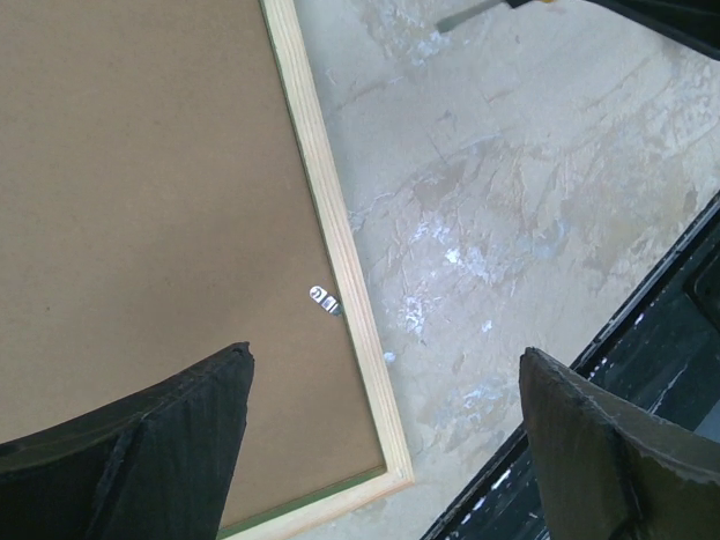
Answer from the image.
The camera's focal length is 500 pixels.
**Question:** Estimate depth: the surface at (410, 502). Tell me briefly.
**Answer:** Maybe 12.8 inches.

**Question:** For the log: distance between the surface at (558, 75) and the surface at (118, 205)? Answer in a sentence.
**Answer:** They're about 10.9 inches apart.

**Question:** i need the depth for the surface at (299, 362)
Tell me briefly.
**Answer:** Maybe 11.4 inches.

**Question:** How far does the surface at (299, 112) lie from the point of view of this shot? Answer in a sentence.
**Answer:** The surface at (299, 112) sits about 10.8 inches away.

